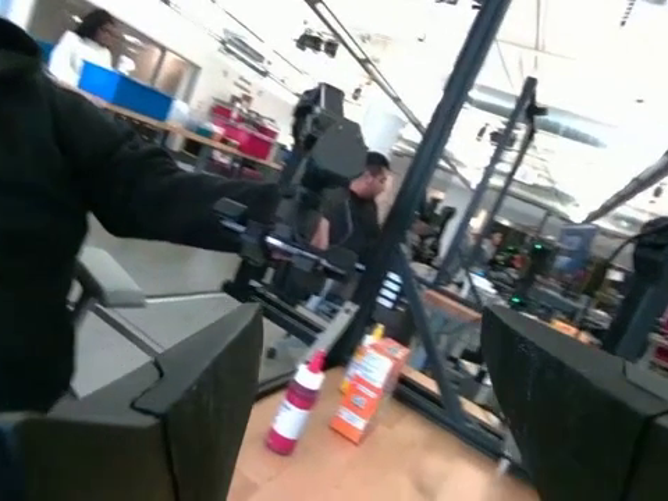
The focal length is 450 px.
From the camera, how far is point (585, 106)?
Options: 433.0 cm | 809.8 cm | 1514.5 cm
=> 433.0 cm
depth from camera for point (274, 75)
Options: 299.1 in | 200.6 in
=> 200.6 in
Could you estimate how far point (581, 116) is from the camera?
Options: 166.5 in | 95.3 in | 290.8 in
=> 166.5 in
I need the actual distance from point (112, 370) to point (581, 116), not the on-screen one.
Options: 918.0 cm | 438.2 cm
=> 438.2 cm
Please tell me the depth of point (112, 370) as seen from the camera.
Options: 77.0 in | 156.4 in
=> 77.0 in
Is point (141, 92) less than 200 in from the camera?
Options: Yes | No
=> Yes
